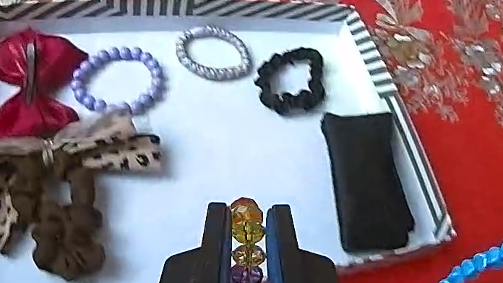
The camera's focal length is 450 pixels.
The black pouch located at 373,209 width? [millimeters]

45 millimeters

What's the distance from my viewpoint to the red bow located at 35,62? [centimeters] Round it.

30 centimeters

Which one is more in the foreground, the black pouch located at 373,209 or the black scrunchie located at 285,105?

the black pouch

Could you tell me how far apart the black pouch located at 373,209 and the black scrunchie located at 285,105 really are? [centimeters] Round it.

11 centimeters

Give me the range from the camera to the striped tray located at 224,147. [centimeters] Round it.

32 centimeters

